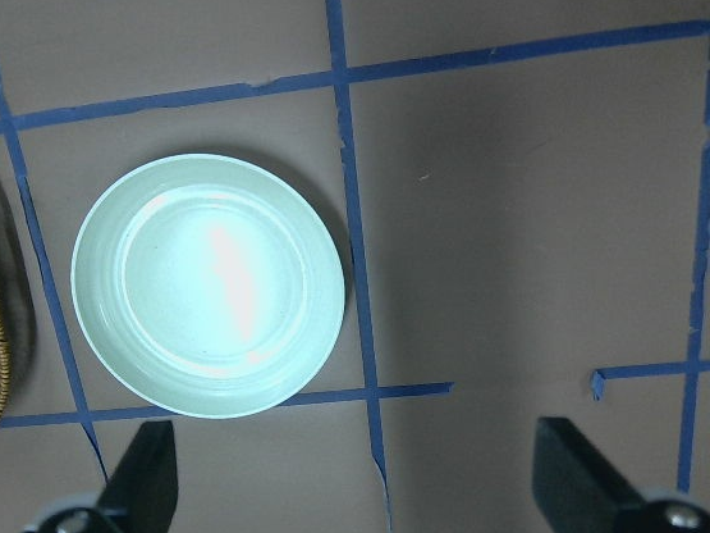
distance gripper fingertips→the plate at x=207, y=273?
Around 29.8 centimetres.
